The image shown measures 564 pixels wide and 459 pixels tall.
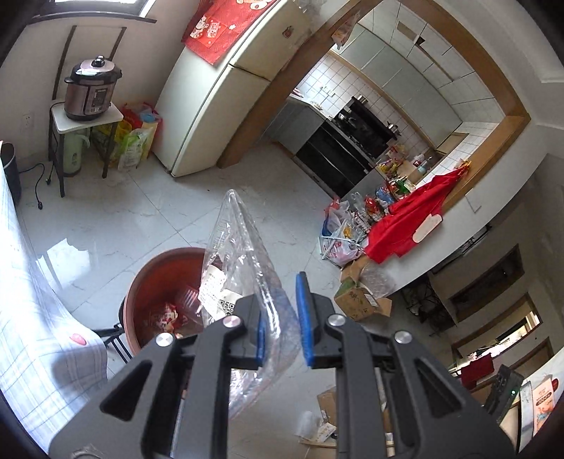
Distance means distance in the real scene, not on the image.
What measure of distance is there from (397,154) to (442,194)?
1.881m

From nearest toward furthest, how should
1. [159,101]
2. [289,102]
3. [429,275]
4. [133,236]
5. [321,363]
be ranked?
[321,363]
[133,236]
[159,101]
[289,102]
[429,275]

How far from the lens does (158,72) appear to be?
3.468ft

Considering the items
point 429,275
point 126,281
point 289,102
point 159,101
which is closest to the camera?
point 126,281

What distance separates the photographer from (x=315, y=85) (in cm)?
293.7

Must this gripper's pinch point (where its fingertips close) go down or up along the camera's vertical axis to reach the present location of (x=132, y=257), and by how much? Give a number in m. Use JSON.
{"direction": "down", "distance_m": 0.117}

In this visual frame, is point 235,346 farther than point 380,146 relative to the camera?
No

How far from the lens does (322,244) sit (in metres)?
2.060

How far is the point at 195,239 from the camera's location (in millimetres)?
1229

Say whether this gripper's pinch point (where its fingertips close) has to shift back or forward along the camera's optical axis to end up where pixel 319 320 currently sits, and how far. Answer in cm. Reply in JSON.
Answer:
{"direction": "back", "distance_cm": 5.0}

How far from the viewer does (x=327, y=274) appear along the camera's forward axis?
1857 millimetres

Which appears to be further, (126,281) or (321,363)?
(126,281)

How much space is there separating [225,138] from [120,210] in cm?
93.8

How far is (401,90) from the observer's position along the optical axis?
2270 millimetres

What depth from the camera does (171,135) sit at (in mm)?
1233

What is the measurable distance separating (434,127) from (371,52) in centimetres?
141.3

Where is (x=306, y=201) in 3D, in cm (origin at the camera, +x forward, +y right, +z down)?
(251.4, 28.1, -30.1)

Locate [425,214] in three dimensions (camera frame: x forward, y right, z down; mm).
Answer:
(1388, 1095, -94)

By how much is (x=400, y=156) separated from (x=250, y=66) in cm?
275.3

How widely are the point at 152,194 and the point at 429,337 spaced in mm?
3848

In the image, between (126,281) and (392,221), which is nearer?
(126,281)

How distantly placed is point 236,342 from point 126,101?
1.715m

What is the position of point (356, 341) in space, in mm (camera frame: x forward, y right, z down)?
(64, 26, 40)

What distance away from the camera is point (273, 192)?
2.156 m

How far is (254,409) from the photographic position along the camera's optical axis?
770mm

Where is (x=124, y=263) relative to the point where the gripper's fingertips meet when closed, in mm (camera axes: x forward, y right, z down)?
(716, -770, 146)

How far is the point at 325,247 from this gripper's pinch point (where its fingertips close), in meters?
1.941
